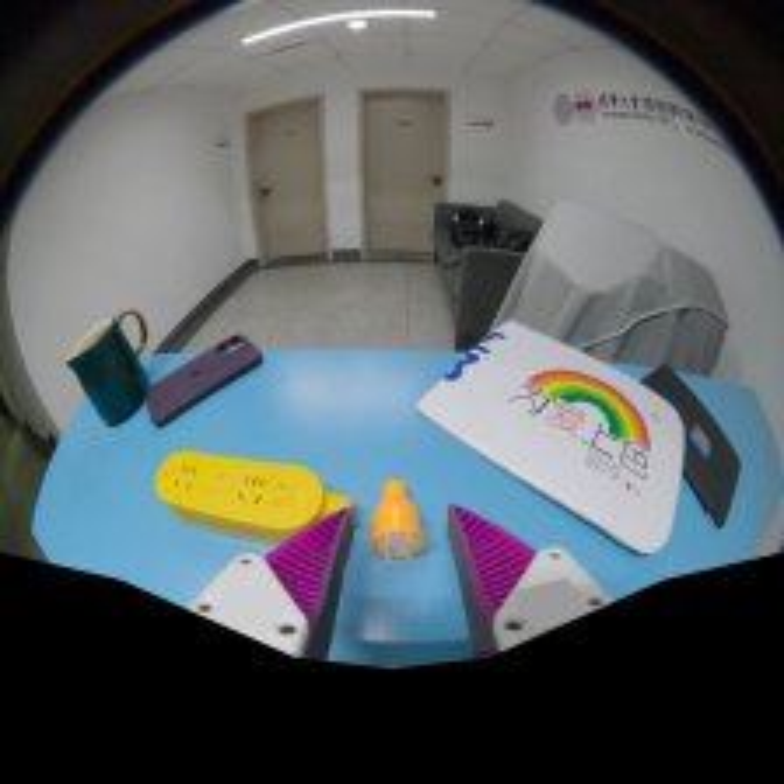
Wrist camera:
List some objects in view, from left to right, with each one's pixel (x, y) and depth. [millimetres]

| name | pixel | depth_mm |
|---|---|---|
| purple smartphone | [225, 362] | 342 |
| yellow power strip | [264, 502] | 190 |
| beige door | [285, 141] | 2367 |
| orange plug | [397, 533] | 172 |
| beige door | [404, 134] | 2353 |
| black bag | [470, 225] | 2168 |
| dark gray sofa | [477, 278] | 1469 |
| black bag | [519, 239] | 1727 |
| white rainbow bag | [575, 428] | 264 |

